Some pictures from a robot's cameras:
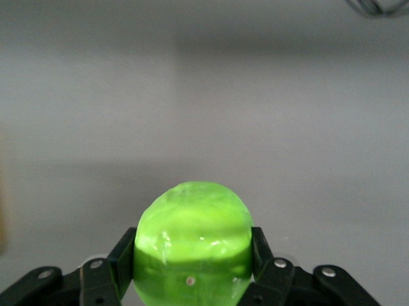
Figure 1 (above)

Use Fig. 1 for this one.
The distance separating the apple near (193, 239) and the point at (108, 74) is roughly 38 cm.
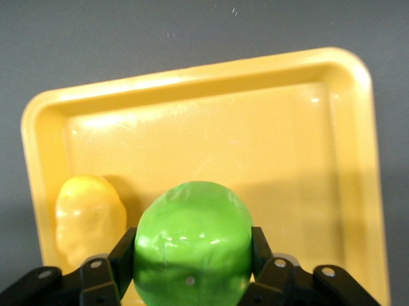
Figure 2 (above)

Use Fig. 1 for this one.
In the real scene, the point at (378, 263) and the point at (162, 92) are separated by 50 cm, point to point.
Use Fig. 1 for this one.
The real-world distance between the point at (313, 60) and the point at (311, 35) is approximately 4 cm.
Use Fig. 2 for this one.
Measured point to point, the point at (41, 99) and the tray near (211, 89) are 17 cm apart.
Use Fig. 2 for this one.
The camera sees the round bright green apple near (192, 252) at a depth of 11 cm.
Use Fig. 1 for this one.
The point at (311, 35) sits 39 cm from the camera.
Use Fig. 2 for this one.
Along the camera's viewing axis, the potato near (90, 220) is 22 cm out.
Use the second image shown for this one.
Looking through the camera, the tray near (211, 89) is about 25 cm away.
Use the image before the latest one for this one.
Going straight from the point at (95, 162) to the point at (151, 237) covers 36 cm.
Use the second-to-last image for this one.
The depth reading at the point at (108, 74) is 41 cm.
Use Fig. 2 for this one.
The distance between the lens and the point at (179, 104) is 26 cm.
